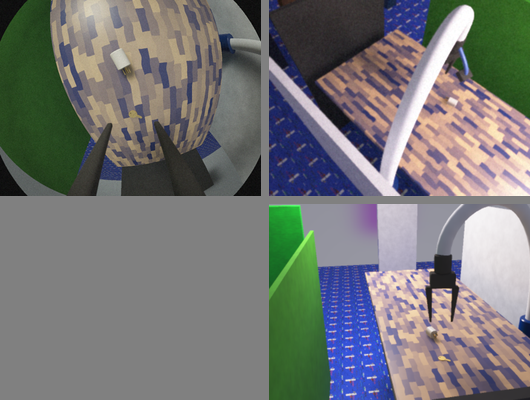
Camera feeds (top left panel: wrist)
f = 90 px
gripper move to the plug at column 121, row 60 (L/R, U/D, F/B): 0.02m to the left, then 0.10m up, then 0.07m forward
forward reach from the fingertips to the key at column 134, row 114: 0.12m
